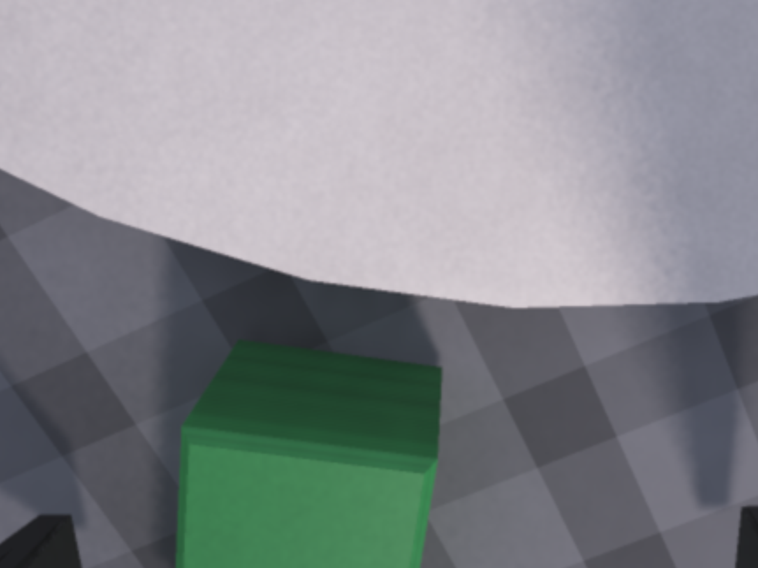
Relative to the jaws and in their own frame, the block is 0.010 m to the left, 0.018 m up and 0.015 m back.
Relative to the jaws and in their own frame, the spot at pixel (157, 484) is 0.037 m to the left, 0.005 m up and 0.009 m forward.
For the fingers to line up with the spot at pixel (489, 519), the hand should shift 0.011 m to the right.
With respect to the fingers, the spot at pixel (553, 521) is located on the right.
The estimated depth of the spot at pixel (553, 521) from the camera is 0.113 m.
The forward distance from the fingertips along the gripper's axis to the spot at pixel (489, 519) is 0.010 m.
